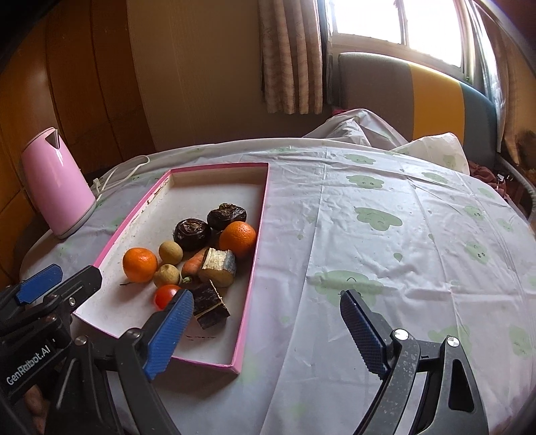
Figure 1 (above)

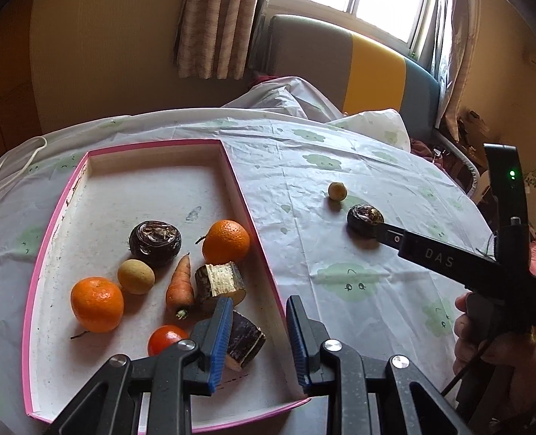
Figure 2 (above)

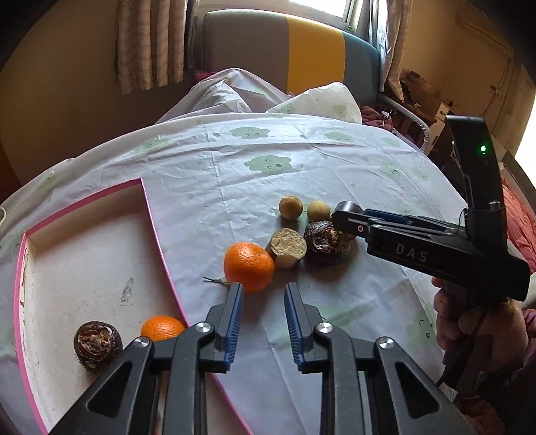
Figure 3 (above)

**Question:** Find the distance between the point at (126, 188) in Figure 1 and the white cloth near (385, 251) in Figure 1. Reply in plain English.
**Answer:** Roughly 19.8in in a straight line.

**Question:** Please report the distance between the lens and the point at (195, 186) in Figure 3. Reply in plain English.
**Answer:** It's 9.1in away.

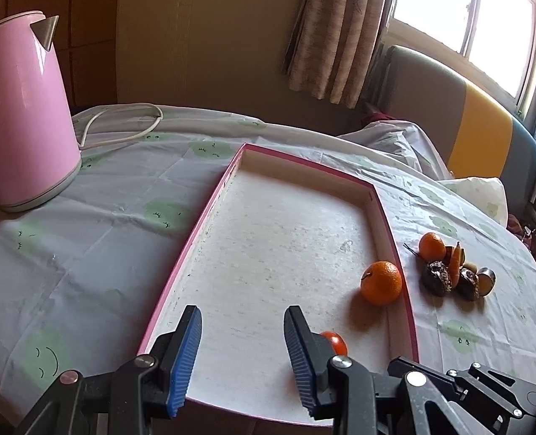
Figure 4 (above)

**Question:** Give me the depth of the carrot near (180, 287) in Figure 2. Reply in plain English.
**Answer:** It's roughly 5.7in from the lens.

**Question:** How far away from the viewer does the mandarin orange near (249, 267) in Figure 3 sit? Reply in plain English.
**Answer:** I'd estimate 5.7in.

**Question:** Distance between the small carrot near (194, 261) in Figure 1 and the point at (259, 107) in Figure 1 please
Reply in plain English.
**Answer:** It comes to 48.4in.

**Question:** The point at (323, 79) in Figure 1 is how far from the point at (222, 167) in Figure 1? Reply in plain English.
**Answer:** 38.1in or so.

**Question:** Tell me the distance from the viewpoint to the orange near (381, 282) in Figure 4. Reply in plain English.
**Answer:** The orange near (381, 282) in Figure 4 sits about 8.0in away.

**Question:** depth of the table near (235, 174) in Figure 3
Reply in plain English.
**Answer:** Close to 9.9in.

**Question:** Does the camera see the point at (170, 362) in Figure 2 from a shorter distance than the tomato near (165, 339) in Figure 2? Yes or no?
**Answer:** Yes

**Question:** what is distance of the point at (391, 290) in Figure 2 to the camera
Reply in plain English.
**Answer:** It's 7.9in away.

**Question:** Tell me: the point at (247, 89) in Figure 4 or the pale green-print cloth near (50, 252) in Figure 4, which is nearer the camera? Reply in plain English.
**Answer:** The pale green-print cloth near (50, 252) in Figure 4 is closer.

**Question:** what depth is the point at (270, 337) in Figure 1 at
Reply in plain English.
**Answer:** Approximately 5.9in.

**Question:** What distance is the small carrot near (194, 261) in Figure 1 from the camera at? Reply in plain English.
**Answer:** 7.6in or so.

